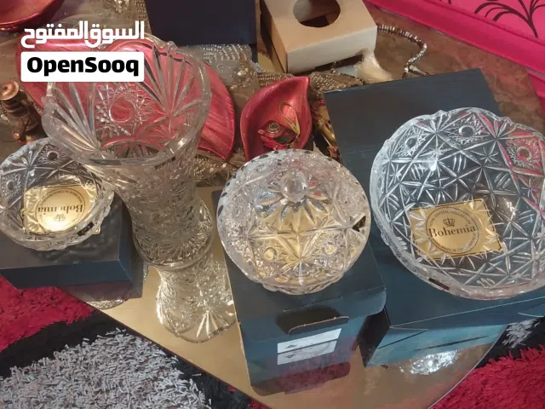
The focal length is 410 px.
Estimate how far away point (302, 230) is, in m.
0.33
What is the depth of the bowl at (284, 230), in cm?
38.9
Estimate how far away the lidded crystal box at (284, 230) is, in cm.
38.9
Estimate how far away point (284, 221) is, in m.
0.33
